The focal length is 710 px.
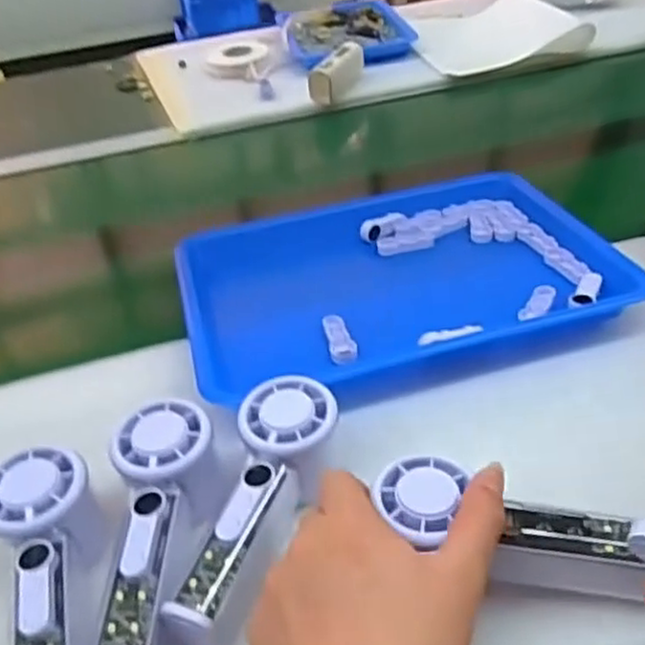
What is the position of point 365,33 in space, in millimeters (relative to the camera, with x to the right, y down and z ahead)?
(63, -427, 1060)

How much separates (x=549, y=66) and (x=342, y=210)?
0.488m

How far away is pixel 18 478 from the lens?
388mm

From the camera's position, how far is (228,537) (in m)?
0.364

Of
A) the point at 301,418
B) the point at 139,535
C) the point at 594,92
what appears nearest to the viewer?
the point at 139,535

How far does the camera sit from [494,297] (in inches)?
24.55

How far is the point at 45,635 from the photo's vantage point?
337 mm

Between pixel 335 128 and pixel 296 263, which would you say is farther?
pixel 335 128

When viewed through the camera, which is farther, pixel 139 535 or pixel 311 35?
pixel 311 35

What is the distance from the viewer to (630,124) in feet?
3.577

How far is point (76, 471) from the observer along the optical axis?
392mm

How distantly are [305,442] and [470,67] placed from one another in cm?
72.2

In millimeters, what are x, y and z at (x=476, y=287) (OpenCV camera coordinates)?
(137, -31, 631)

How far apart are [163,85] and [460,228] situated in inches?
21.71

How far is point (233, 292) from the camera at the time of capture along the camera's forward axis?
0.615 m

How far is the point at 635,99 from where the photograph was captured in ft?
3.481

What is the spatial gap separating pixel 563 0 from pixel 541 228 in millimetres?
661

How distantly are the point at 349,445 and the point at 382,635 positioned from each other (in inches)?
8.03

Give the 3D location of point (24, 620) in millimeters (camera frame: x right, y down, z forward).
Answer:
(-141, 141, 336)

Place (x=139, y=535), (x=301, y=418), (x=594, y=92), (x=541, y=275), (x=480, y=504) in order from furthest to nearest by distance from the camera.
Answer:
(x=594, y=92)
(x=541, y=275)
(x=301, y=418)
(x=139, y=535)
(x=480, y=504)

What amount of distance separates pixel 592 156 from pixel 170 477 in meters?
0.955

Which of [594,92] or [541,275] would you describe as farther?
[594,92]

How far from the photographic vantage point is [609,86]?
1.046m
